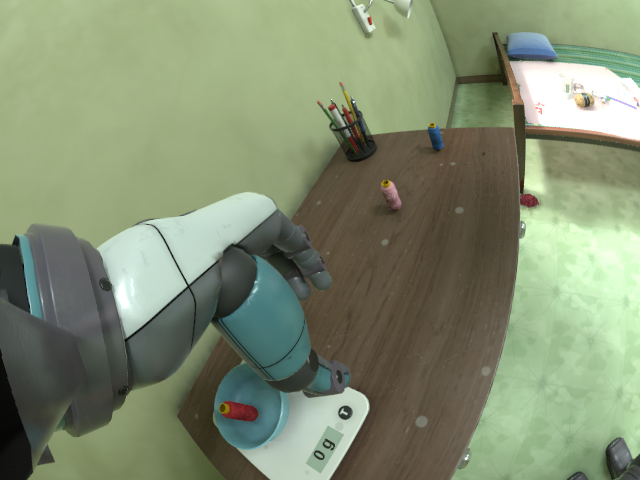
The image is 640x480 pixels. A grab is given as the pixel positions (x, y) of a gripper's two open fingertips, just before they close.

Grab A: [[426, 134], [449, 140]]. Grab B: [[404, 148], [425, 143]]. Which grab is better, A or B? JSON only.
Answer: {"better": "A", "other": "misses"}

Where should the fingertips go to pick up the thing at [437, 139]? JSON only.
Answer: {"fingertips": [[425, 140], [446, 136]]}

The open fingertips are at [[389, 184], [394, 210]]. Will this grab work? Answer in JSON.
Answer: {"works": true}

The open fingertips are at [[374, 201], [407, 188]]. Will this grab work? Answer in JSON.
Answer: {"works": true}

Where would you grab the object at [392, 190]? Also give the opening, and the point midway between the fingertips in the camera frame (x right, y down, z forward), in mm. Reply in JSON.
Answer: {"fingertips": [[379, 201], [403, 191]], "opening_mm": 44, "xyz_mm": [120, -72, 416]}

